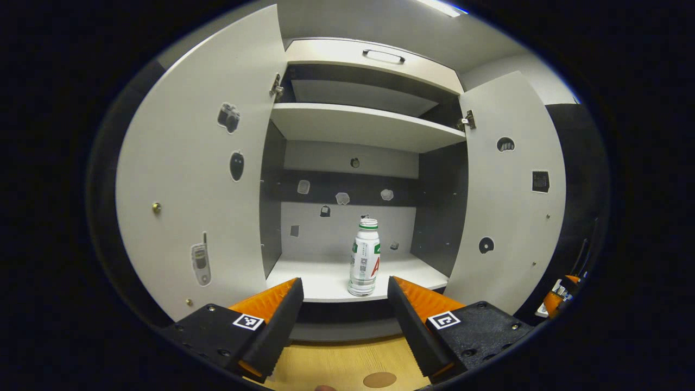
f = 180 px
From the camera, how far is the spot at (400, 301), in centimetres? roughly 10.2 cm
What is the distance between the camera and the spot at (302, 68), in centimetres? roughly 32.2 cm
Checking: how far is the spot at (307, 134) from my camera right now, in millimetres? roughly 485 mm
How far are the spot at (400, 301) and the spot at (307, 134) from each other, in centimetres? roughly 51.3 cm
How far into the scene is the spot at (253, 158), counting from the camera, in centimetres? roughly 24.8 cm
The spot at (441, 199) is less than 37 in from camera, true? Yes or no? yes
